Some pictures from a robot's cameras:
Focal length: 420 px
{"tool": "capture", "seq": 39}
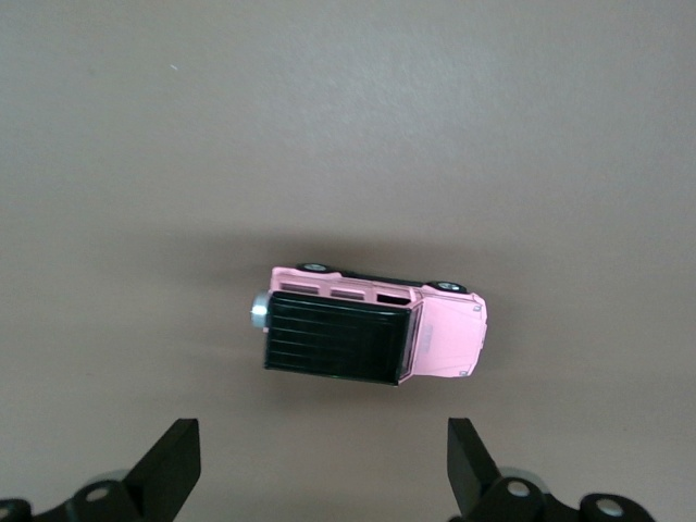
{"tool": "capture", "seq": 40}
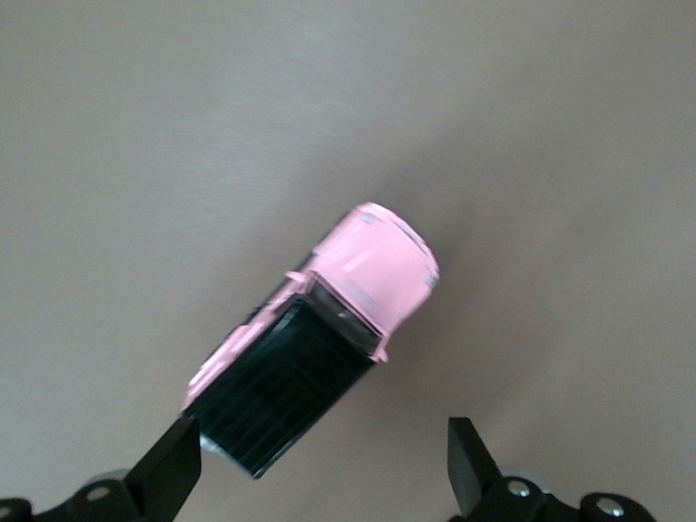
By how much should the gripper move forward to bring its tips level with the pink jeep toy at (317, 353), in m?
0.007m
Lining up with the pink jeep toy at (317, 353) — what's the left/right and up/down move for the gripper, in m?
left 0.003m; up 0.027m
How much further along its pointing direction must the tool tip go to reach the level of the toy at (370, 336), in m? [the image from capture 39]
0.051m
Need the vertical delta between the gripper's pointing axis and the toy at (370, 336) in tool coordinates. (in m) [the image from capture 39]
up 0.022m
